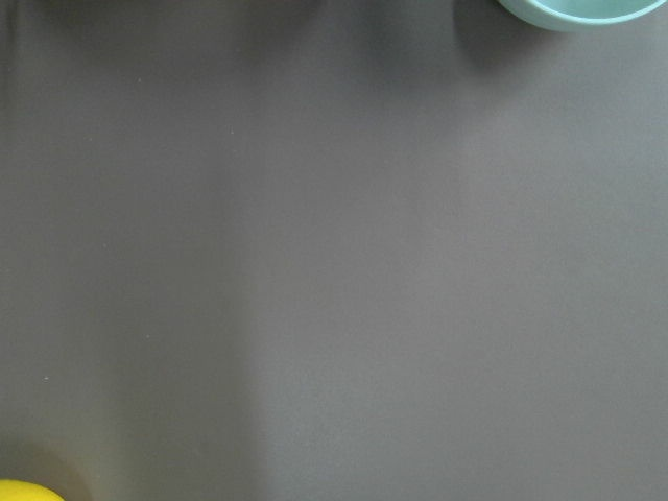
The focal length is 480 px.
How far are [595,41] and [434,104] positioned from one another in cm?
11.5

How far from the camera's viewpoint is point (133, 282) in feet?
1.038

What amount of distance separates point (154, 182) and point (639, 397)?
0.359 meters

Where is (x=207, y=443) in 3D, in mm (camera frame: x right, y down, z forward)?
(-86, 130, 323)

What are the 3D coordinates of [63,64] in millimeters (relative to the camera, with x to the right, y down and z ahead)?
(-174, -118, 307)

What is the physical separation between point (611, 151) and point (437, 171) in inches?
4.64

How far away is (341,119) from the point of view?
316mm

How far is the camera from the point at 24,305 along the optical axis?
0.314 m

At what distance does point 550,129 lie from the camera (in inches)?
12.63

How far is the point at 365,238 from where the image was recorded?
12.62 inches

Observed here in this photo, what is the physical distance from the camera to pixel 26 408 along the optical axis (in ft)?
1.041

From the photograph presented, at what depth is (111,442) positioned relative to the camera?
0.321m

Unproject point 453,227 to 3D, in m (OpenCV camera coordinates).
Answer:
(0.079, -0.015, 0.322)

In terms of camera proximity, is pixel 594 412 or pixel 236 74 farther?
pixel 594 412

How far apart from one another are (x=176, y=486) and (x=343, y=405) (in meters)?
0.125

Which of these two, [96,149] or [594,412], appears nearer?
[96,149]

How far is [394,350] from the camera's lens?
0.325 meters

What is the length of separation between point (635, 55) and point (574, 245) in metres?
0.133

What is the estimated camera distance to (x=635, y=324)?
33.0 cm

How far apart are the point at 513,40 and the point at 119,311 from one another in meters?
0.314
